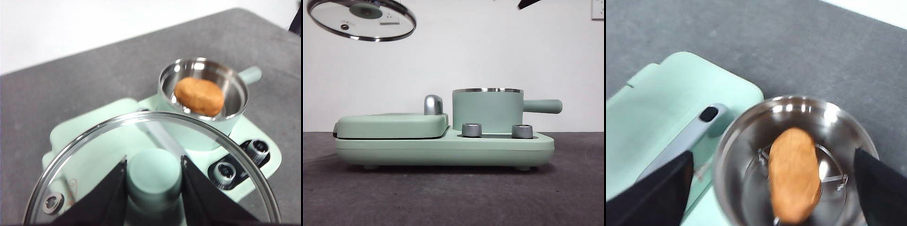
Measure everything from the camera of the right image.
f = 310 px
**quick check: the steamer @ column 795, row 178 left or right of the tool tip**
I'm going with right.

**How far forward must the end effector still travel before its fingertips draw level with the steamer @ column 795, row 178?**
About 13.0 cm.

